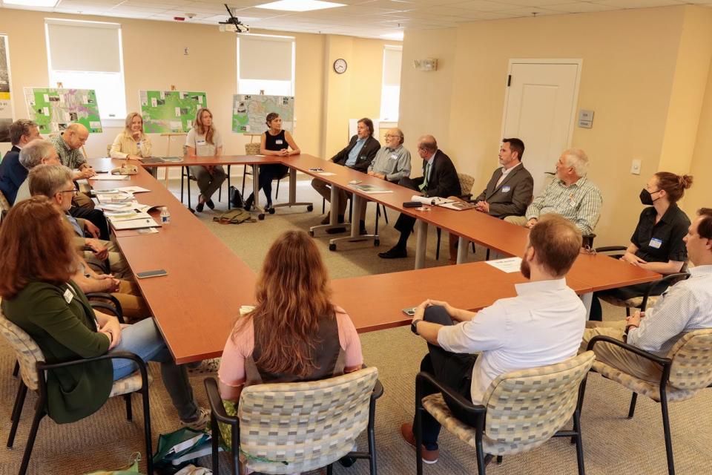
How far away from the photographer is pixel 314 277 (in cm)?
181

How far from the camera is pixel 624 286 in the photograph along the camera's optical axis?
3.39m

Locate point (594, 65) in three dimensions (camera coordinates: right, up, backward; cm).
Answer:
(231, 167, -545)

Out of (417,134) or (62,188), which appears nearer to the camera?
(62,188)

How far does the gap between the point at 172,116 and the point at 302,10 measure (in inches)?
124

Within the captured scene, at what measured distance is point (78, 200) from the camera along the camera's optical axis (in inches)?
191

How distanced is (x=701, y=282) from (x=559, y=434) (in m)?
0.84

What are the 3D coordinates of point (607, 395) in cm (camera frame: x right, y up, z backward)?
(143, -90, -319)

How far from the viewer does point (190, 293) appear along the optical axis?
2619mm

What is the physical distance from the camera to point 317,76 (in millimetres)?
9953

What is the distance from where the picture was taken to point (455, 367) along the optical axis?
7.25 ft

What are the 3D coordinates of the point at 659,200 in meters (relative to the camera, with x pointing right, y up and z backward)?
(1.89, 0.23, -3.50)

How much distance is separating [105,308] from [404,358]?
1774mm

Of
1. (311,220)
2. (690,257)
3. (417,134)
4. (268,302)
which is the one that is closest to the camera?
(268,302)

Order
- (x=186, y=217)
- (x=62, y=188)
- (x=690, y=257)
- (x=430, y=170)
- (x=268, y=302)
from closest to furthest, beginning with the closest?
(x=268, y=302) < (x=690, y=257) < (x=62, y=188) < (x=186, y=217) < (x=430, y=170)

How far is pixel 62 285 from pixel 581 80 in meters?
5.11

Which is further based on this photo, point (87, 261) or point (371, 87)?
point (371, 87)

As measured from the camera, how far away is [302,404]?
170cm

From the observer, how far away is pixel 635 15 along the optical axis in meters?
5.00

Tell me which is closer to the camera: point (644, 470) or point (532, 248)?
point (532, 248)

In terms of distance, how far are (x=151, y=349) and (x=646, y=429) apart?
2469 millimetres

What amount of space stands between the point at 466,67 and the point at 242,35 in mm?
4104

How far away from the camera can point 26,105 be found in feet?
26.1
